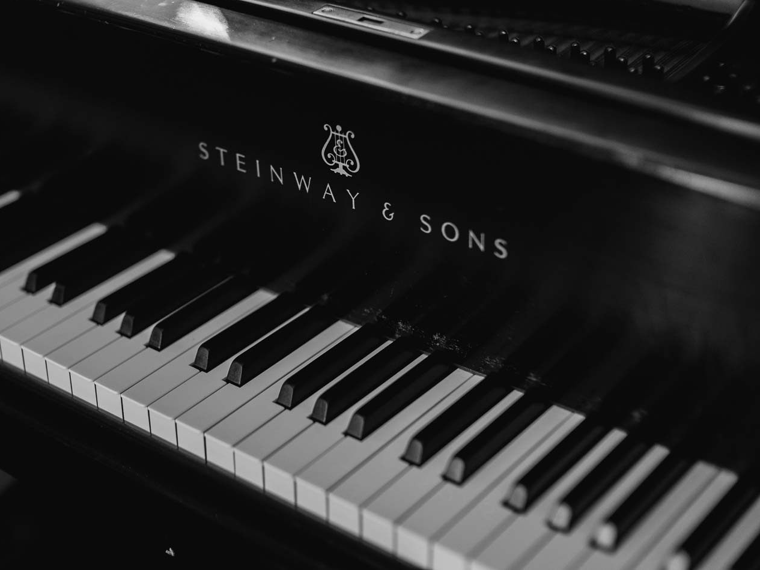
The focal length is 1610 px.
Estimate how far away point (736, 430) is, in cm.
84.4
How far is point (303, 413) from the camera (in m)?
0.918
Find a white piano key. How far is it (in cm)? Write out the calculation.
Pixel: (146, 358)
Opposite edges: (72, 390), (271, 296)
Span in the image = √((271 - 72)² + (390 - 296)²) = 220 px
Actual span ≈ 13.2 cm
Depth = focal length · actual span / span in the image = 1610 · 13.2 / 220 = 96.6 cm
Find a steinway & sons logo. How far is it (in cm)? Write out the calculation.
Pixel: (349, 167)
Opposite edges: (202, 142), (507, 251)
Span in the image = √((507 - 202)² + (251 - 142)²) = 324 px
Actual span ≈ 18.9 cm
Depth = focal length · actual span / span in the image = 1610 · 18.9 / 324 = 93.9 cm
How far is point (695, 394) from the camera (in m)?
0.850
